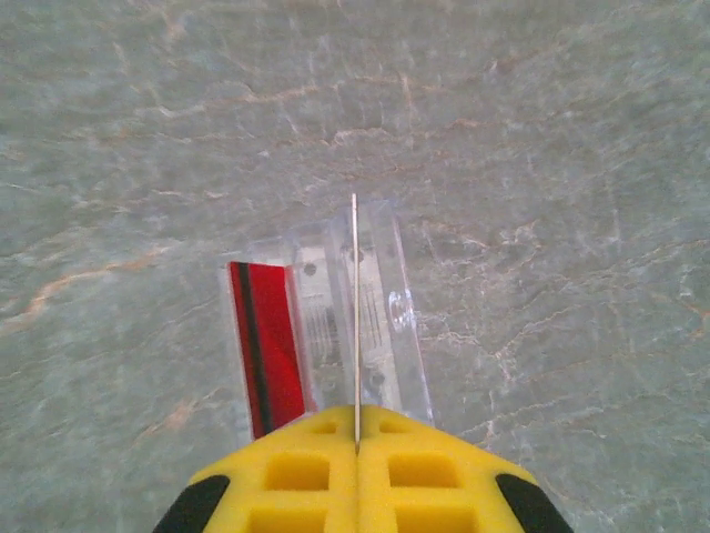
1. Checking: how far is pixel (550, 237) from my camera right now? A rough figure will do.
12 inches
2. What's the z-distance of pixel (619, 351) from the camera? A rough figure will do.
12 inches
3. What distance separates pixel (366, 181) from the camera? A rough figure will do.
12 inches
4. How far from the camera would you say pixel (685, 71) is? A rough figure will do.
13 inches
